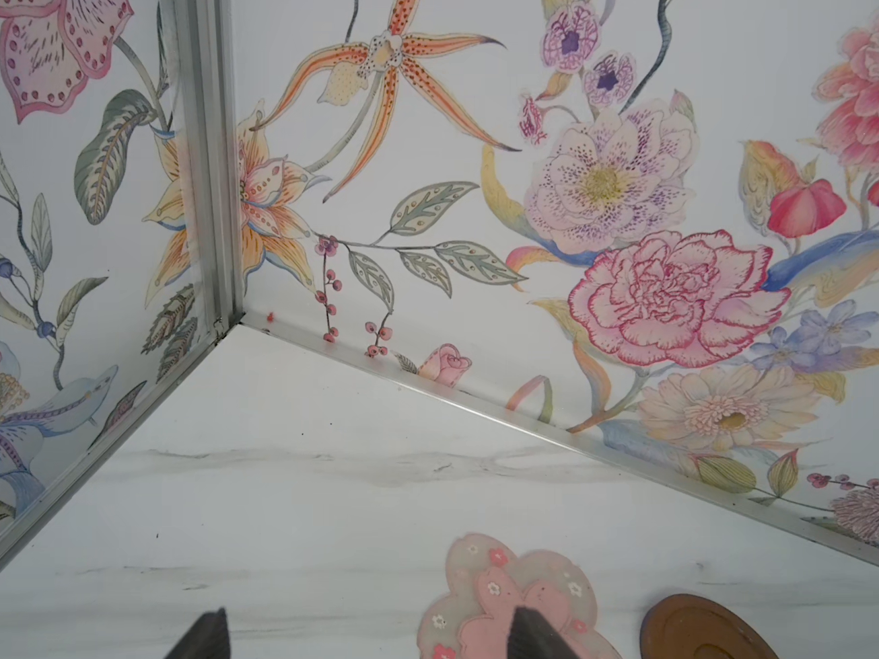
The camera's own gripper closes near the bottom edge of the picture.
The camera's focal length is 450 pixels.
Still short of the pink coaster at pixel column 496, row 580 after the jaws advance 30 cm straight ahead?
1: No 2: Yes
1
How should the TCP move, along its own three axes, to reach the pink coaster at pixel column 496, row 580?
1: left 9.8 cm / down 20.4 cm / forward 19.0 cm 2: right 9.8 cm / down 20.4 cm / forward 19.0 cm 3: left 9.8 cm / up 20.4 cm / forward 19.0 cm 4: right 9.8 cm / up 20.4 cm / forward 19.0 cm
2
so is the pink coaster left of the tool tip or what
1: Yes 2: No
2
